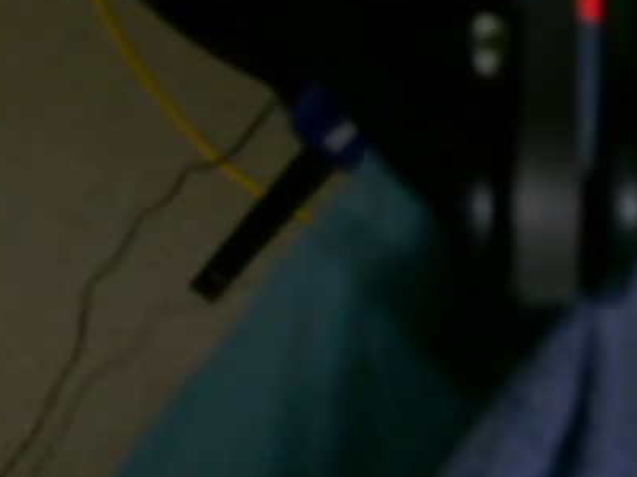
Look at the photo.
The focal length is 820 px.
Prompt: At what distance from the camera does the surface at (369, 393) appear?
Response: 16.0 cm.

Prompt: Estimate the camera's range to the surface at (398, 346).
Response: 16.5 cm.

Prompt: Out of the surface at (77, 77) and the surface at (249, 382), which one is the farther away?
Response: The surface at (77, 77).

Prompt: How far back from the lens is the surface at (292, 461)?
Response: 15.2 cm.

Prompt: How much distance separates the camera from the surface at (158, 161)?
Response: 104.2 cm.

